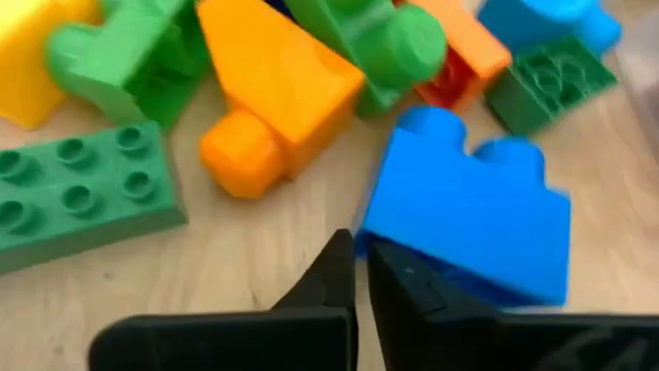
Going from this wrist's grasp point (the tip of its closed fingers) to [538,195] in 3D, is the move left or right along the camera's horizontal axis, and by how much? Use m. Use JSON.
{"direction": "right", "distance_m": 0.057}

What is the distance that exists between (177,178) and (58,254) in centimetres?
4.3

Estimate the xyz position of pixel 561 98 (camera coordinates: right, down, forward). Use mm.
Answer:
(101, -38, 145)

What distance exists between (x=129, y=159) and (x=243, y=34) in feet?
0.18

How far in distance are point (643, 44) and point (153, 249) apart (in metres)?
0.26

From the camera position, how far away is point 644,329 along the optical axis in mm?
36

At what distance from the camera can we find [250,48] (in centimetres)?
11.0

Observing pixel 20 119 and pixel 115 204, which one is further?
pixel 20 119

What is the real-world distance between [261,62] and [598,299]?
15.6 centimetres

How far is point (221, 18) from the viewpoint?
0.11 metres

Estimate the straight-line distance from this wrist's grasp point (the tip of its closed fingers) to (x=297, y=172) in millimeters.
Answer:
37

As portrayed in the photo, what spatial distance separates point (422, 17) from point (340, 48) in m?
0.03

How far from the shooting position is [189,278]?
0.11 meters

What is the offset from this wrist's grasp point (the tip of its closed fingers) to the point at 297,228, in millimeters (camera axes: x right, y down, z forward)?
(-23, -3, 16)

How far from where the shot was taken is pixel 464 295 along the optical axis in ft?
0.22

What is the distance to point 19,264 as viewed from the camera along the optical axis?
10.3cm

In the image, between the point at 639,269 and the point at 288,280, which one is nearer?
the point at 288,280

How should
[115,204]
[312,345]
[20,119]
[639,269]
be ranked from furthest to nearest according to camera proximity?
[639,269], [20,119], [115,204], [312,345]

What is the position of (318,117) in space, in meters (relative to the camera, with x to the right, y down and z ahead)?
(-0.004, -0.021, 0.104)

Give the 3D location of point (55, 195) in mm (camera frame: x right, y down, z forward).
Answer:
(-80, 3, 96)

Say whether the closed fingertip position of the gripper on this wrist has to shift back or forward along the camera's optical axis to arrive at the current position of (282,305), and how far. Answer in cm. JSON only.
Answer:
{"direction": "back", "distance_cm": 4.7}

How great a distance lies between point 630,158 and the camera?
6.47 inches

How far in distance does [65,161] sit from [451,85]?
13.6cm

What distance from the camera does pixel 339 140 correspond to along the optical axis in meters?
0.14

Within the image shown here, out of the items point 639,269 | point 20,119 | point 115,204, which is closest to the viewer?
point 115,204

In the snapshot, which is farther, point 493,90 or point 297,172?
point 493,90

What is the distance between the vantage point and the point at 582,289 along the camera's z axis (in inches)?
5.21
